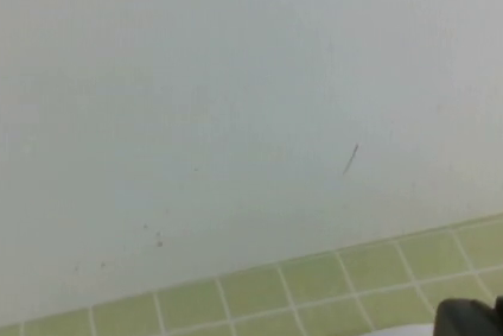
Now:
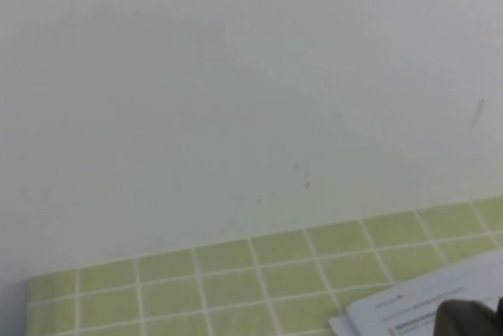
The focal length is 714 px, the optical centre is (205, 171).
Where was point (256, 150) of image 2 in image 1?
[89, 219]
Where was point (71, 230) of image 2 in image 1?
out of view
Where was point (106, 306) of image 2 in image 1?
out of view
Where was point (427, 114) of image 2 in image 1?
[286, 171]
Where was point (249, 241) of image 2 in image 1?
[90, 312]
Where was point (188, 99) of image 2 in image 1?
out of view
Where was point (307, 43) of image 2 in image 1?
[139, 103]
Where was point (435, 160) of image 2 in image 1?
[297, 216]
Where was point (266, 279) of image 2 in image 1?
out of view
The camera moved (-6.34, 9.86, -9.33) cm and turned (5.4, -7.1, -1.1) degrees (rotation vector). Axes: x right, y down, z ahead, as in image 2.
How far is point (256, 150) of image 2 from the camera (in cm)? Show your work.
Same point in image 1: (89, 219)
Lens distortion: small
Corrected for the turn = (89, 219) rotated by (-5.4, 7.1, 1.1) degrees = (176, 285)
Disparity in y = 285 - 150 = 135 px
Pixels from centre = 285 - 171 = 114 px
Depth = (focal length * move down - pixels from centre * move ahead) / disparity = (714 * 9.86 - 114 * (-9.33)) / 135 = (7040.04 - (-1063.62)) / 135 = 8103.66 / 135 = 60.0 cm
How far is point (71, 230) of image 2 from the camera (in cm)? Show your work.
Same point in image 1: out of view, so can't triangulate
Depth: about 61.4 cm
